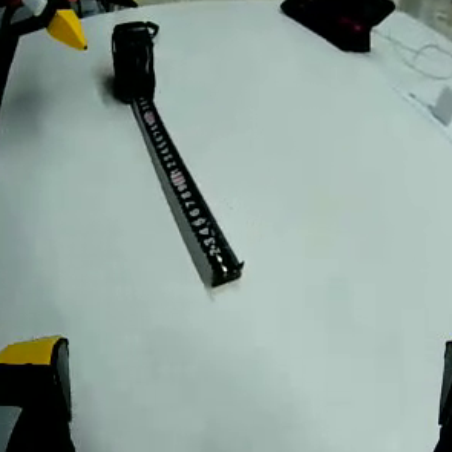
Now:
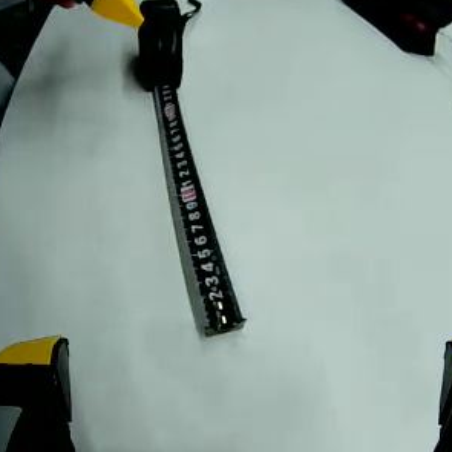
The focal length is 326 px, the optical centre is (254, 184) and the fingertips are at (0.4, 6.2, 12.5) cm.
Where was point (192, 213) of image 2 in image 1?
[185, 195]
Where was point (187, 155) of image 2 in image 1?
[172, 150]
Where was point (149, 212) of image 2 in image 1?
[146, 200]
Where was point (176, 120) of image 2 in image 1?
[157, 124]
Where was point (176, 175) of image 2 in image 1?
[165, 166]
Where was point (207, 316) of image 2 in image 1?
[212, 269]
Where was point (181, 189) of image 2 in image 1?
[171, 176]
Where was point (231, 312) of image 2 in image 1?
[231, 262]
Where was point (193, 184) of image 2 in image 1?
[181, 172]
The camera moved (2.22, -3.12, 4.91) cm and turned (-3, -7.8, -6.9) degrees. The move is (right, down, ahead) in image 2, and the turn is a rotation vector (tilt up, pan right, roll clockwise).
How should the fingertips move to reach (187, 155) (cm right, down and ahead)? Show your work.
Same point in image 1: (172, 150)
Lens distortion: small
Without the rotation = (172, 150) rotated by (3, 7.8, 6.9) degrees = (223, 127)
Parallax in x = 223 - 187 = 36 px
Pixels from centre = 223 - 254 = -31 px
Depth = (focal length × move right - pixels from centre × move ahead) / parallax = (326 × 2.22 - (-31) × 4.91) / 36 = (723.72 - (-152.21)) / 36 = 875.93 / 36 = 24.3 cm
Right of the camera = (x - centre x) × depth / focal length = (187 - 254) × 24.3 / 326 = -5.0 cm
Down from the camera = (y - centre y) × depth / focal length = (155 - 184) × 24.3 / 326 = -2.2 cm
Offset = (right, down, depth) - fingertips = (-5.0, -2.2, 24.3) - (0.4, 6.2, 12.5) = (-5.4, -8.4, 11.8) cm
If I closed now, would that point be between the fingertips? no
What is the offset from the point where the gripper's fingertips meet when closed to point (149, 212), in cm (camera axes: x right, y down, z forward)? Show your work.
Same point in image 1: (146, 200)
Lens distortion: small
Without the rotation = (146, 200) rotated by (3, 7.8, 6.9) degrees = (193, 173)
Parallax in x = 193 - 149 = 44 px
Pixels from centre = 193 - 254 = -61 px
Depth = (focal length × move right - pixels from centre × move ahead) / parallax = (326 × 2.22 - (-61) × 4.91) / 44 = (723.72 - (-299.51)) / 44 = 1023.23 / 44 = 23.3 cm
Right of the camera ≈ -7.8 cm
Down from the camera ≈ 2.1 cm
Offset = (right, down, depth) - fingertips = (-7.8, 2.1, 23.3) - (0.4, 6.2, 12.5) = (-8.2, -4.1, 10.8) cm
If I closed now, would that point be between the fingertips? no
